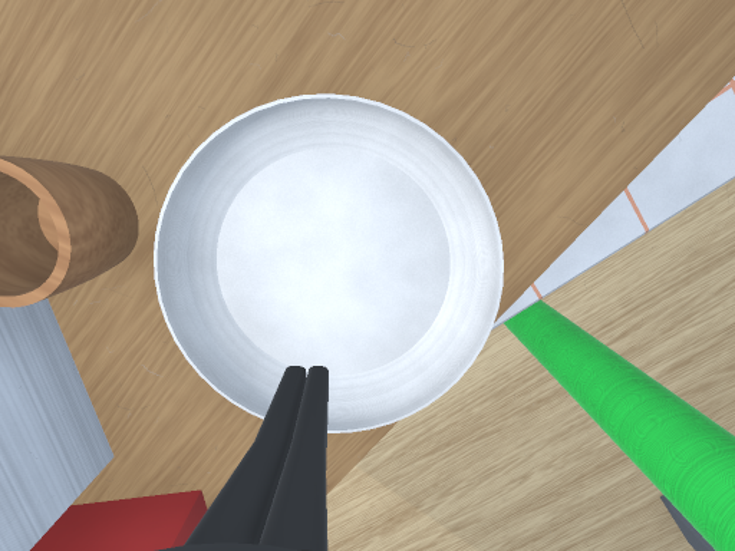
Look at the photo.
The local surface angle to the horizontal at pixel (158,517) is 90 deg.
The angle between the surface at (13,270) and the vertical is 2 deg.
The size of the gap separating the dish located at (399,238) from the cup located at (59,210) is 1.8 centimeters.
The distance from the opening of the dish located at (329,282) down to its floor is 2.2 centimeters.
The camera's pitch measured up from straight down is 14 deg.
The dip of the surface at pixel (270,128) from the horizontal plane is 51 deg.
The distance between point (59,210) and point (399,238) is 12.9 centimeters.
